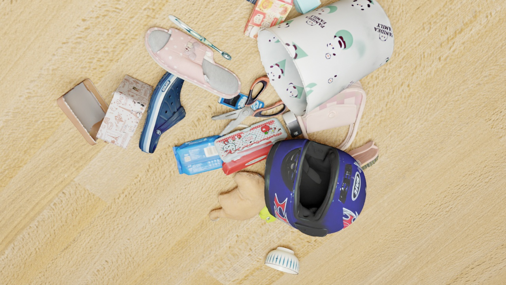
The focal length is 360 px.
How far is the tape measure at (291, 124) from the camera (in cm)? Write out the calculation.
Edge pixels: (287, 111), (297, 136)
True span: about 7.4 cm
Span in pixels = sqrt((297 - 287)^2 + (136 - 111)^2) = 27 px
Depth = focal length * true span / span in pixels = 360 * 7.4 / 27 = 98.7 cm
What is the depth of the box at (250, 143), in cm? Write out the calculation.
Edge pixels: (220, 157), (285, 130)
True span: about 19.9 cm
Span in pixels = sqrt((285 - 220)^2 + (157 - 130)^2) = 70 px
Depth = focal length * true span / span in pixels = 360 * 19.9 / 70 = 102.3 cm
